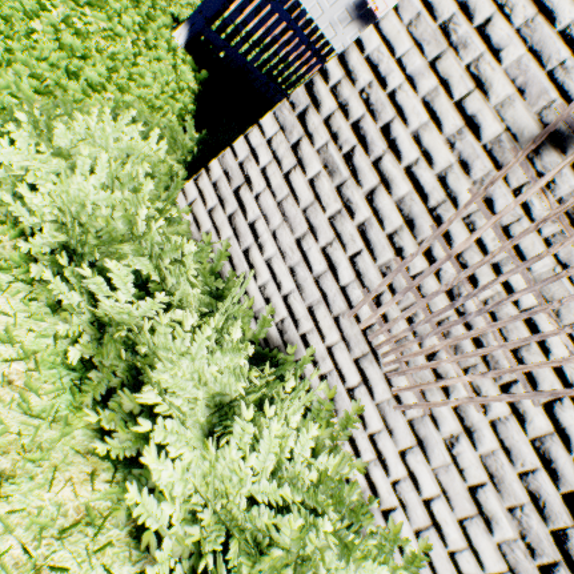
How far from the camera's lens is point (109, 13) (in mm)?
4487

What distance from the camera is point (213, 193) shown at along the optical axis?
9.19 feet

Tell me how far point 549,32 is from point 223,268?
6.64 ft

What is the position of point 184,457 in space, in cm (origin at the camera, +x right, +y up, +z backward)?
(-43, -71, -174)

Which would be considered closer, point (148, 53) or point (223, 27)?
point (148, 53)

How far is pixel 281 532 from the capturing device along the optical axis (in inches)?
68.7

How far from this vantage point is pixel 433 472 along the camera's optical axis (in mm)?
2150

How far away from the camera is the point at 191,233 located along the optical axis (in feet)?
9.44

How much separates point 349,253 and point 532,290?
34.4 inches

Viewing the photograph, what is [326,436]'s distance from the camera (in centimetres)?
216

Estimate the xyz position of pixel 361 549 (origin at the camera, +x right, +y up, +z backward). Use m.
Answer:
(0.34, -1.22, -1.98)

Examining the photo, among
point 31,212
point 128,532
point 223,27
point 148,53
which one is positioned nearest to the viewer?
point 128,532

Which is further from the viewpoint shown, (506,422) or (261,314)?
(261,314)

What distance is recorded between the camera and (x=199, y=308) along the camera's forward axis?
223cm

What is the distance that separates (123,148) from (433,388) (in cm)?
236

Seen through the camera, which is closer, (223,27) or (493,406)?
(493,406)

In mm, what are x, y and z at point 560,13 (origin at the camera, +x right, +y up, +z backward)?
(1183, 1189, -1952)

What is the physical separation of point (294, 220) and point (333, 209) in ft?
0.80

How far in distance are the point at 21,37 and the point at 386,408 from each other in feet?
13.6

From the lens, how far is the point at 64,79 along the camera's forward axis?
3621 mm

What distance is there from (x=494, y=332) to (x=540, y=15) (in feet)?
4.69

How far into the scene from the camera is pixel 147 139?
323 centimetres

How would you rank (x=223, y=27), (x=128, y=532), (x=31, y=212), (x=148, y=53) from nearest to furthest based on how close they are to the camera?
(x=128, y=532), (x=31, y=212), (x=148, y=53), (x=223, y=27)
